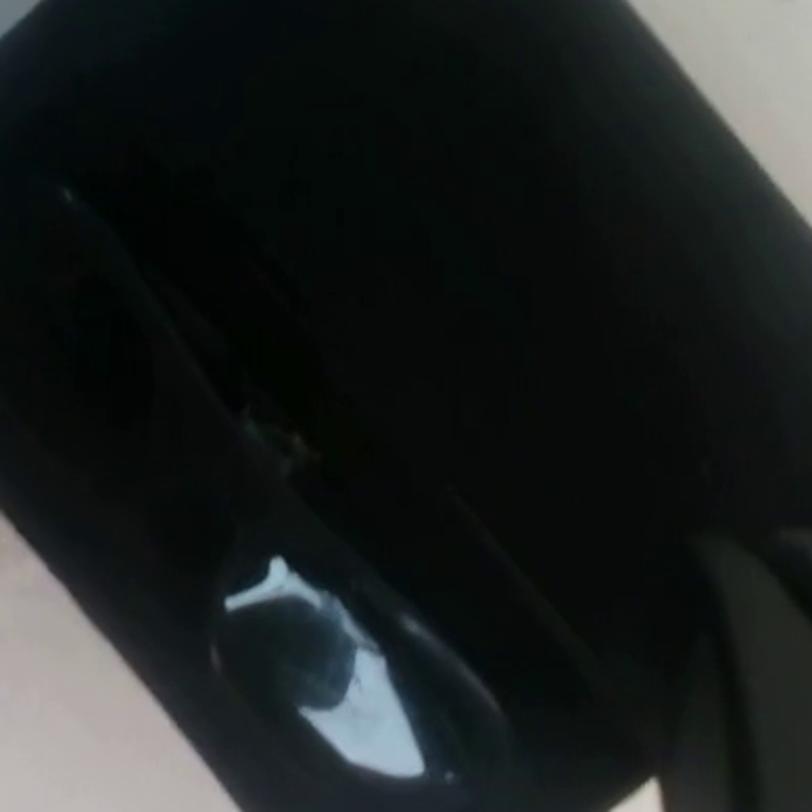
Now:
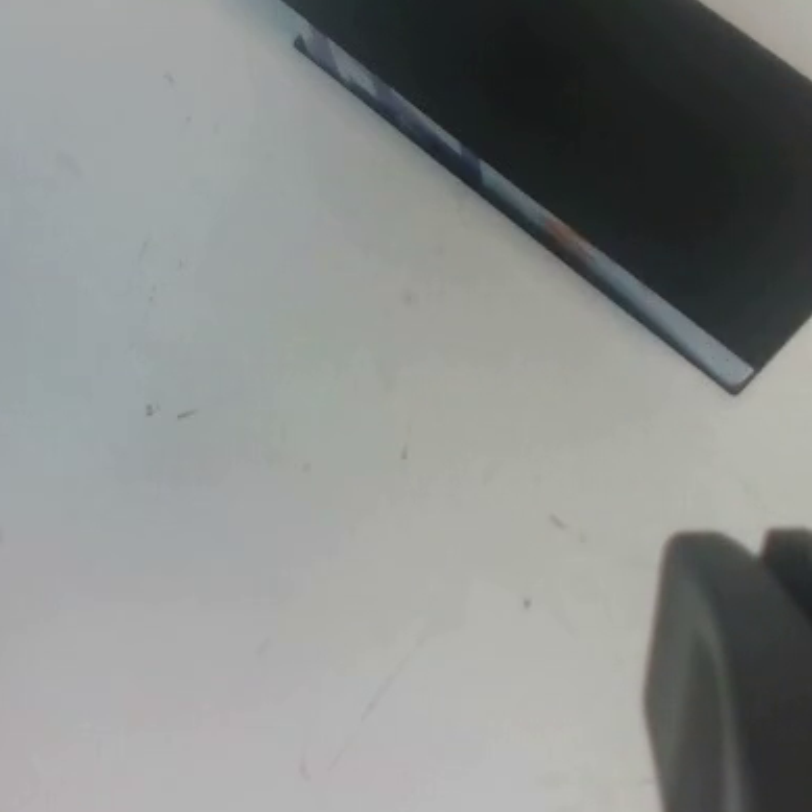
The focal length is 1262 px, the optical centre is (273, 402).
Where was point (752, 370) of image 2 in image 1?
out of view
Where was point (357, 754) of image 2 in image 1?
out of view
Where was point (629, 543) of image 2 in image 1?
out of view
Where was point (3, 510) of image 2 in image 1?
out of view
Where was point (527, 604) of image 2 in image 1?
out of view
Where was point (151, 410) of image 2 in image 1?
out of view
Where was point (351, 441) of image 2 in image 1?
out of view
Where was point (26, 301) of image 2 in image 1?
out of view
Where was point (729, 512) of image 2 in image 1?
out of view
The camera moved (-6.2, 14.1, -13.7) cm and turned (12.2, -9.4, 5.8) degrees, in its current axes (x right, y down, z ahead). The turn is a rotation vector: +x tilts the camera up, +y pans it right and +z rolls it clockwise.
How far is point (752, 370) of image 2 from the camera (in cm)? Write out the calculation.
Same point in image 1: out of view, so can't triangulate
Depth by eye: about 32.5 cm
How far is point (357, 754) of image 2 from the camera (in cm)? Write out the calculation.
Same point in image 1: out of view, so can't triangulate
Depth by eye: about 34.9 cm
